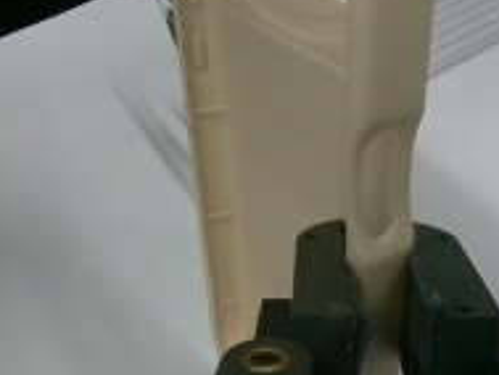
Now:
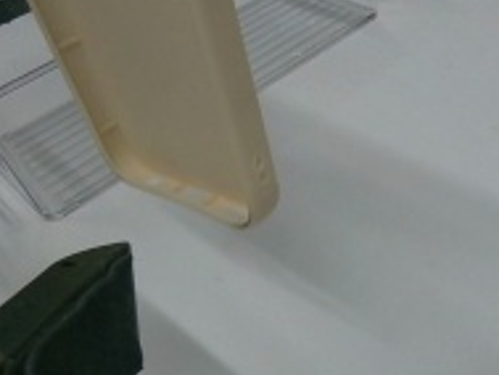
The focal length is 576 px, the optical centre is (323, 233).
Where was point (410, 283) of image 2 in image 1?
out of view
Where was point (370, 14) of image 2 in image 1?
out of view
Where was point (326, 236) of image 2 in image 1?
out of view
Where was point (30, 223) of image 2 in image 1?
hidden
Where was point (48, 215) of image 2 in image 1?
hidden
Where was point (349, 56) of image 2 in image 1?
out of view
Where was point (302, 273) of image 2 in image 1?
out of view
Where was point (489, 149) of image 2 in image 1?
out of view
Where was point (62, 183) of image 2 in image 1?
hidden
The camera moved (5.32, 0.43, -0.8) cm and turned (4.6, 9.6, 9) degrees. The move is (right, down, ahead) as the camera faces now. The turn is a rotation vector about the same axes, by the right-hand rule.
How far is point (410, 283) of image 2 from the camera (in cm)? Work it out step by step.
In image 1: out of view, so can't triangulate
Depth by eye ≈ 23.6 cm
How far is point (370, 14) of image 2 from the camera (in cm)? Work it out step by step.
In image 1: out of view, so can't triangulate
Depth by eye ≈ 38.7 cm
